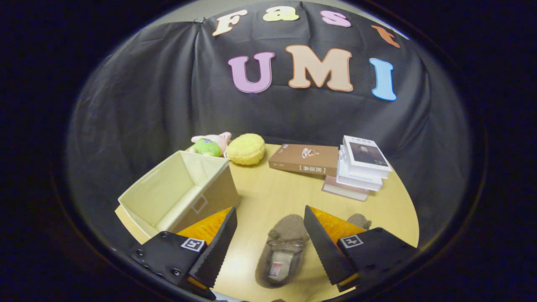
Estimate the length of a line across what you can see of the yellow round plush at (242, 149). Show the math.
Physical size ~ 15.5 cm
Edges: (226, 149), (264, 149)
Size in pixels = 264 - 226 = 38 px
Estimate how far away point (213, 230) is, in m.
0.088
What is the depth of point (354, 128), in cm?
67.4
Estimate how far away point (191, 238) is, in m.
0.071
